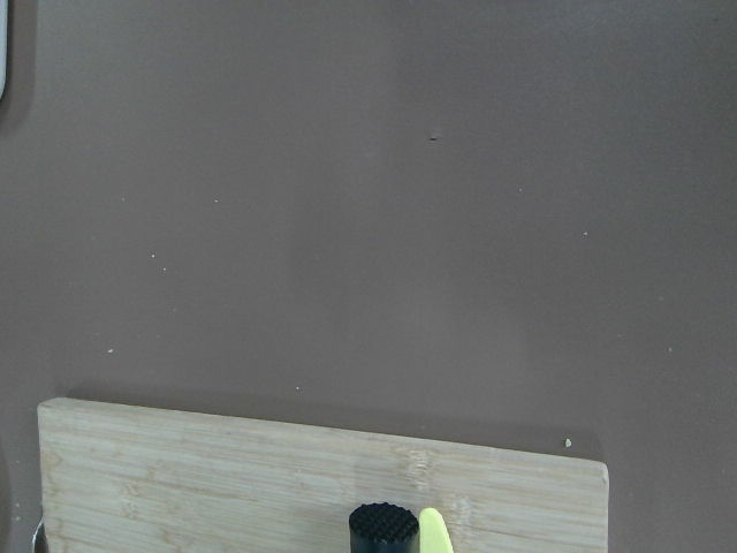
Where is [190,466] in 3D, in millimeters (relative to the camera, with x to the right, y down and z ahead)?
(-101, 108, 301)

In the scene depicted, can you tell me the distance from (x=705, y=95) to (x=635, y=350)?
11.5 centimetres

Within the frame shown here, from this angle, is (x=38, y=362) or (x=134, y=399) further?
(x=38, y=362)

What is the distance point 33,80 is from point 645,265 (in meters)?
0.38

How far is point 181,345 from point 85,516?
12.4cm

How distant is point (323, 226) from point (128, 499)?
20.1 centimetres

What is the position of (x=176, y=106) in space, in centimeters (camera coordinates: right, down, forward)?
(-11.4, -9.9, 31.4)

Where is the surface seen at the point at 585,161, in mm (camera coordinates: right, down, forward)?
(99, -52, 244)

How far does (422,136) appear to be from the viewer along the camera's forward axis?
0.27 meters

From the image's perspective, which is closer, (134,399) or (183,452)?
(183,452)

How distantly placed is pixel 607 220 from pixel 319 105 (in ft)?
0.51

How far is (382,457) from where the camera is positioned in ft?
0.86

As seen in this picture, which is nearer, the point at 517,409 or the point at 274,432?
the point at 517,409

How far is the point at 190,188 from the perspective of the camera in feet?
1.03

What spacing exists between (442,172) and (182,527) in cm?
24.5

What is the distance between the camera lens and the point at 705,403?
0.762 ft

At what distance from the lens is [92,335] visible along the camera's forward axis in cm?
34.3

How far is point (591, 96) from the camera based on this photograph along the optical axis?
9.51 inches

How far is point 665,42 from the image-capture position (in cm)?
23.1

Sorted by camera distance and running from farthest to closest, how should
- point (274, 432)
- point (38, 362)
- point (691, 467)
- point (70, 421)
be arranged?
point (38, 362) → point (70, 421) → point (274, 432) → point (691, 467)

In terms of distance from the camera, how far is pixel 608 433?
0.24 metres

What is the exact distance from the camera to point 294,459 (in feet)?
0.92

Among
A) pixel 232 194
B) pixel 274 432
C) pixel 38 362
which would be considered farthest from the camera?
pixel 38 362
